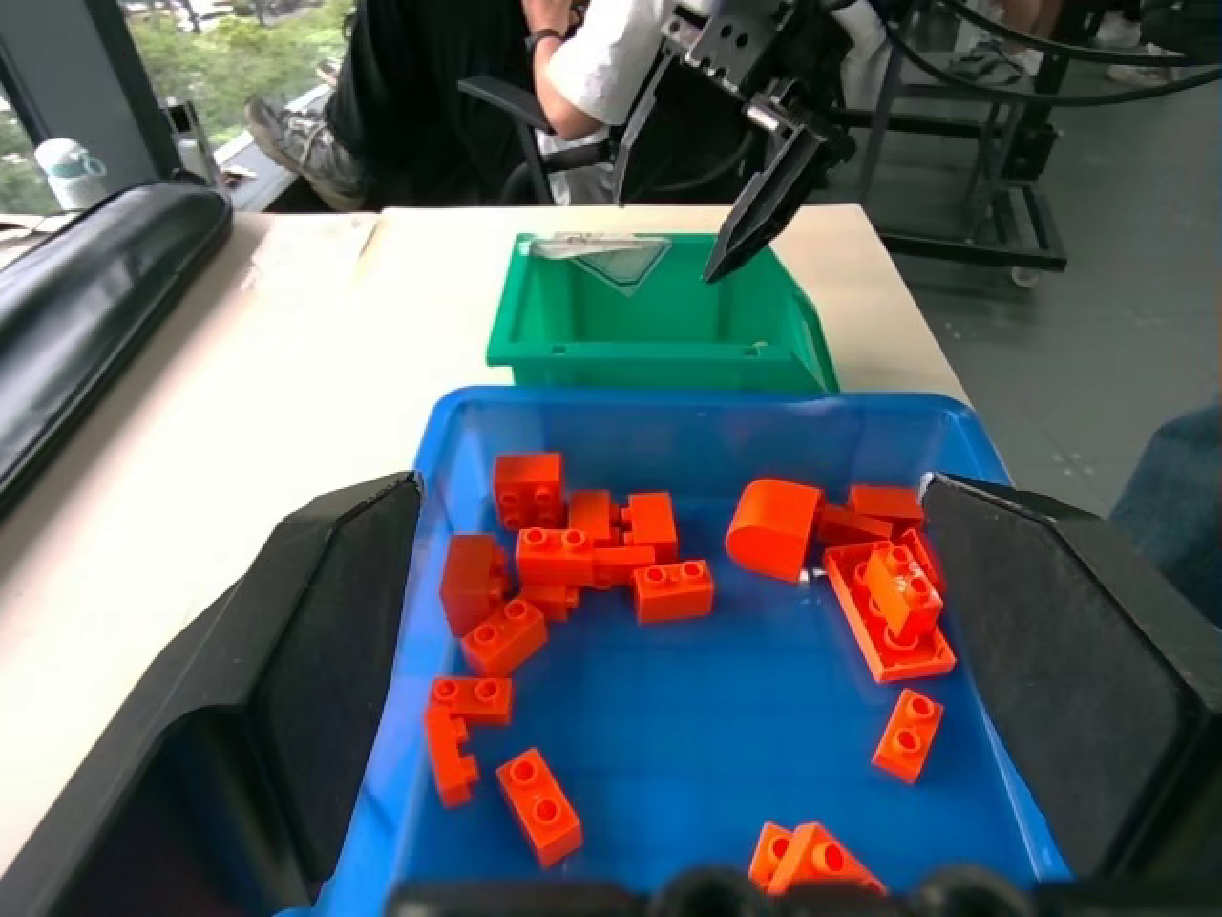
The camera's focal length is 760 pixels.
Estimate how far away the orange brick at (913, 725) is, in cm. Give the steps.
Actual size: about 2.9 cm
Edge pixels: (893, 772), (926, 697)
Size in pixels = sqrt((926 - 893)^2 + (772 - 697)^2) = 82 px
Distance = focal length * actual size / size in pixels = 760 * 2.9 / 82 = 26.9 cm
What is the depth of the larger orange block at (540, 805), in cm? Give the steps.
Actual size: about 3.3 cm
Edge pixels: (515, 756), (566, 855)
Size in pixels = sqrt((566 - 515)^2 + (855 - 756)^2) = 111 px
Distance = focal length * actual size / size in pixels = 760 * 3.3 / 111 = 22.6 cm
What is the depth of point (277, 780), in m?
0.063
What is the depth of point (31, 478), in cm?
36.1
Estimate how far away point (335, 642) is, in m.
0.071
